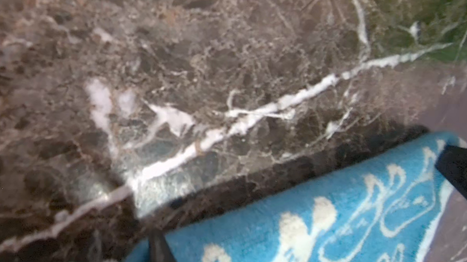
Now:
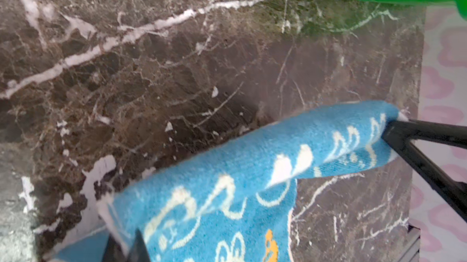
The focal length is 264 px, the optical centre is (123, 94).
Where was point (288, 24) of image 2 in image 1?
[452, 82]
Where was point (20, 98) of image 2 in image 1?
[72, 234]
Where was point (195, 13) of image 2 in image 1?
[337, 79]
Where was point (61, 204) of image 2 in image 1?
out of view
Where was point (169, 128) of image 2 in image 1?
hidden
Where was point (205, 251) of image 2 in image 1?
out of view
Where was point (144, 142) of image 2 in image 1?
out of view
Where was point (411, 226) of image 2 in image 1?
out of view
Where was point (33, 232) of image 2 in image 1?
out of view
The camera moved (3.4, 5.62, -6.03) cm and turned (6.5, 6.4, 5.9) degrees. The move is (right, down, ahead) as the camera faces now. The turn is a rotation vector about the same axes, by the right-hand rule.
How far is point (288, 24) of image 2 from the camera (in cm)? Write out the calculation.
Match in image 1: (452, 82)
Lens distortion: small, but non-square pixels can throw off triangulation
Depth by eye ≈ 25.8 cm
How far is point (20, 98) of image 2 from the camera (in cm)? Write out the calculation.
Match in image 1: (72, 234)
Lens distortion: small, but non-square pixels can throw off triangulation
Depth by eye ≈ 14.5 cm
